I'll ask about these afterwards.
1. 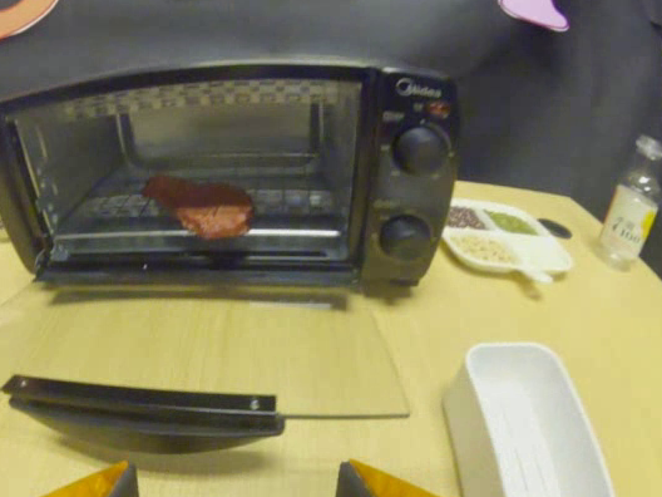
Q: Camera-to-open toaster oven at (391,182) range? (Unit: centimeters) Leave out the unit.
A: 27
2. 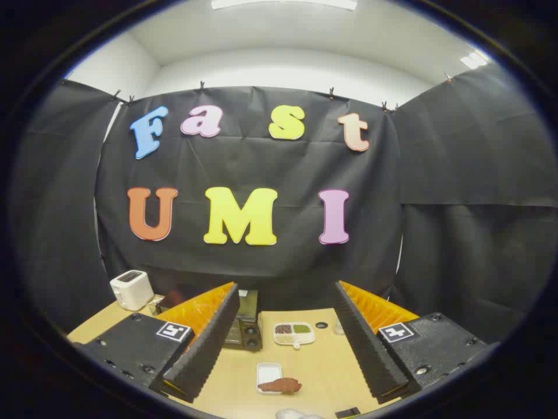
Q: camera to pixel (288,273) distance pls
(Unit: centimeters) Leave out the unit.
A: 90
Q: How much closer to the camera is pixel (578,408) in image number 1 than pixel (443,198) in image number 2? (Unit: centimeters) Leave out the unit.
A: 47
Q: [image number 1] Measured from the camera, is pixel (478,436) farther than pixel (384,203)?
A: no
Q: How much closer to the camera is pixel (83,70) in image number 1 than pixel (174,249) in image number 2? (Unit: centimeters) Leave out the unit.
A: 33
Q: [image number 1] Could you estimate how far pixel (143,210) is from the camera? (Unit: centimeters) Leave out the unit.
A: 35
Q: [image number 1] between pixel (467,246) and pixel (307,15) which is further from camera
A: pixel (307,15)
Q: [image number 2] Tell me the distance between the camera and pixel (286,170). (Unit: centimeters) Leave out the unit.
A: 95
